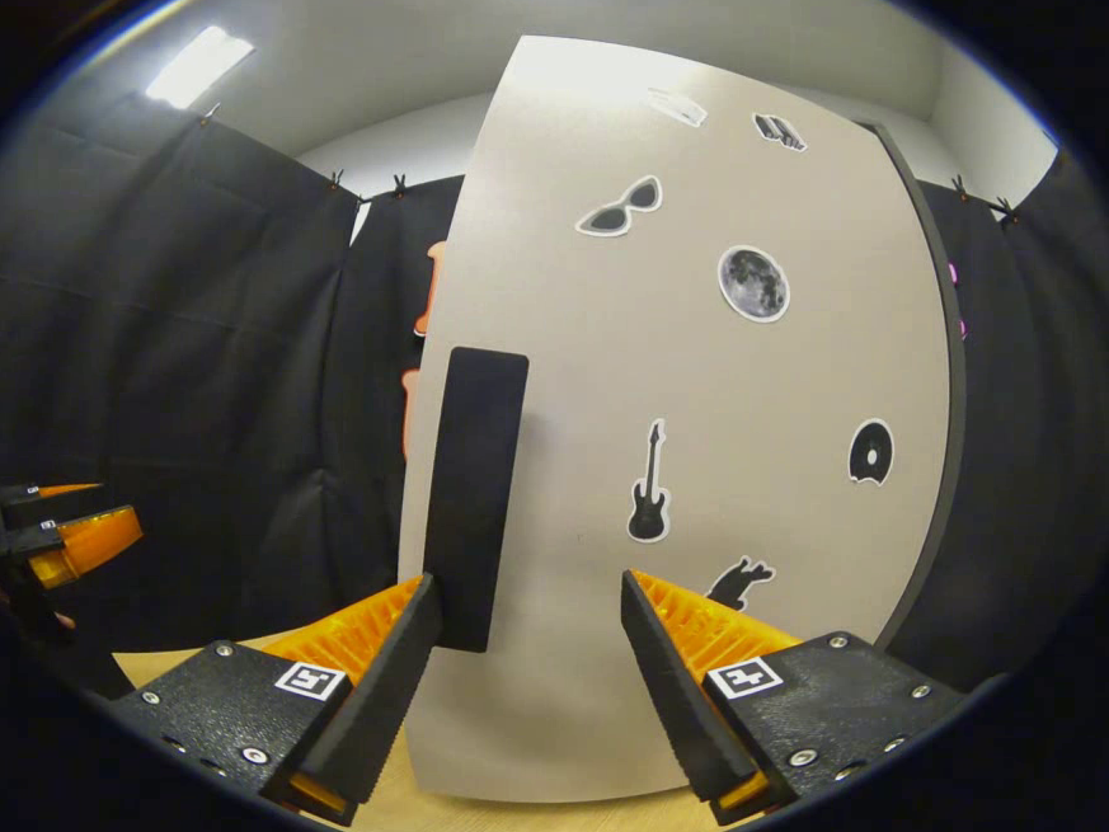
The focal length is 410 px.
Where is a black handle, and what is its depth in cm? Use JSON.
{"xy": [473, 497], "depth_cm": 14.9}
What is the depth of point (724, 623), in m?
0.09
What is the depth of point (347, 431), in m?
0.74
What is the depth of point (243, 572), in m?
0.70
